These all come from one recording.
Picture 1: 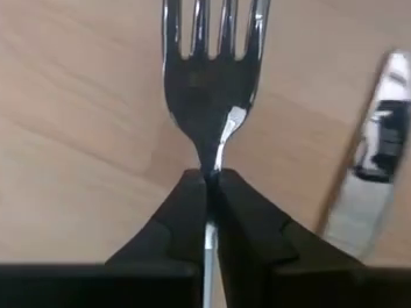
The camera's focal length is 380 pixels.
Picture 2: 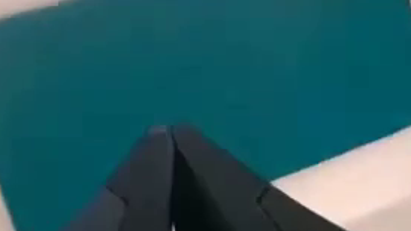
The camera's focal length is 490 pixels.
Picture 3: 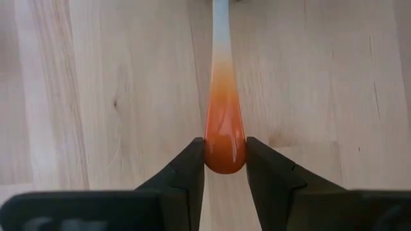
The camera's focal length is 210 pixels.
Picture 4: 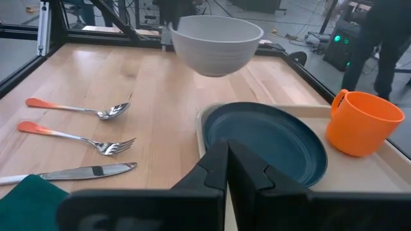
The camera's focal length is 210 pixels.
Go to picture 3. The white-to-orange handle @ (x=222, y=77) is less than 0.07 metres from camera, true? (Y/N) N
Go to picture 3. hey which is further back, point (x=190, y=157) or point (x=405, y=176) Point (x=405, y=176) is the farther one.
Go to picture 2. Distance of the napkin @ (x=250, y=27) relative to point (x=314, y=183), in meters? Somewhere around 0.088 metres.
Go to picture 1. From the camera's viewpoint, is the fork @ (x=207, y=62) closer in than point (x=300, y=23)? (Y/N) Y
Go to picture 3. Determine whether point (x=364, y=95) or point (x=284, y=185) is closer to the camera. Looks like point (x=284, y=185).
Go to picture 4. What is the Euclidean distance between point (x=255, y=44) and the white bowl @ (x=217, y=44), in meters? Roughly 0.065 metres in a straight line.
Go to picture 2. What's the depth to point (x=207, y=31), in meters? It's 0.235 metres away.
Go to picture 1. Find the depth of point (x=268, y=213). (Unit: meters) It's roughly 0.081 metres from the lens.
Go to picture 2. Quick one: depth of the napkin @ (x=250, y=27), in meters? Maybe 0.241 metres.
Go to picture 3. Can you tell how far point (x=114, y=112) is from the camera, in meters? It's roughly 0.150 metres from the lens.
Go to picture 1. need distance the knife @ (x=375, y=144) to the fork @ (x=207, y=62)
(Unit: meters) That's roughly 0.071 metres.
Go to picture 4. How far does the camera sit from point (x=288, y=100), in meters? It's roughly 0.510 metres from the lens.
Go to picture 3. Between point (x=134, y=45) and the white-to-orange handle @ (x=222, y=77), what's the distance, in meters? Roughly 0.080 metres.
